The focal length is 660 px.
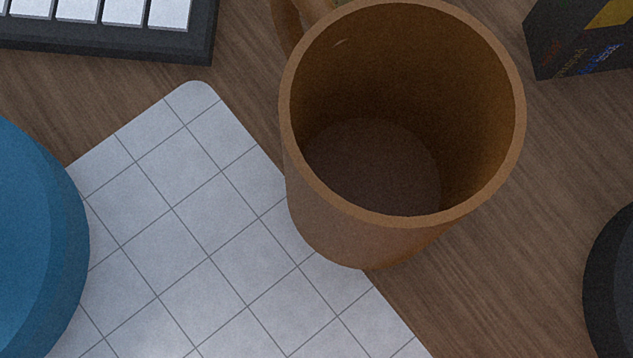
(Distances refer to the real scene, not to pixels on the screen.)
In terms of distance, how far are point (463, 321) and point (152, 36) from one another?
0.172 meters

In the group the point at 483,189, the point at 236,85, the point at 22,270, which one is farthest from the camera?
the point at 236,85

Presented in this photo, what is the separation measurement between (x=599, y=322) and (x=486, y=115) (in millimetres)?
101

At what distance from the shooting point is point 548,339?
261mm

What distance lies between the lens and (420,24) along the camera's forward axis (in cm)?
19.4

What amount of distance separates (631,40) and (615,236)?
77 mm

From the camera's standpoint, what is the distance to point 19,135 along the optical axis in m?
0.242

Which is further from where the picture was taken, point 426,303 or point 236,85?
point 236,85

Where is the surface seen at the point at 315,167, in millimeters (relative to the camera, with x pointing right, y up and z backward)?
(0, 5, -272)

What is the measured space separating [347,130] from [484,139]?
3.14 inches

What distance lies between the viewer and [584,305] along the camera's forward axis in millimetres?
260

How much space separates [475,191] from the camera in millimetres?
193

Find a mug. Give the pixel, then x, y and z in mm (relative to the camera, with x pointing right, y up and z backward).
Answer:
(391, 123), at (31, 23, -277)

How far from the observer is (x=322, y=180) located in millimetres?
270

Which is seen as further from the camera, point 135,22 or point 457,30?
point 135,22

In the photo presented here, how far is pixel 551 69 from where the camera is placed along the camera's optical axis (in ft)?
0.903

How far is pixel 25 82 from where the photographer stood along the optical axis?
0.925ft

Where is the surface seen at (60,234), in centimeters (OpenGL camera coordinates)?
(-9.1, -2.0, -23.4)
